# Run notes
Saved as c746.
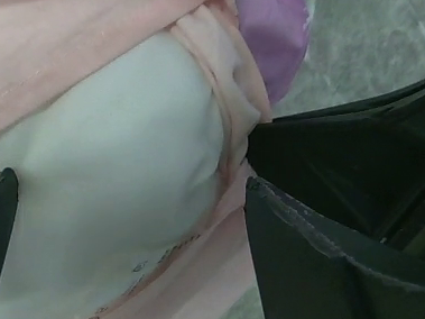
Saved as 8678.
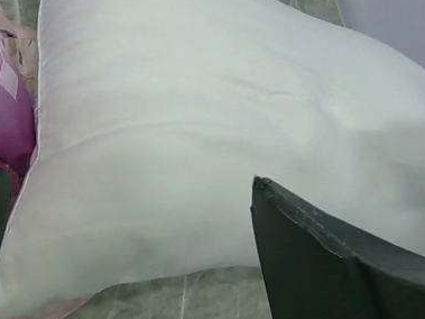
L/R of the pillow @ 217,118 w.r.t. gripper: Right
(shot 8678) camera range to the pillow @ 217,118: 29.3 centimetres
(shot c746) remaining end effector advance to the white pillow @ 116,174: 0.7 centimetres
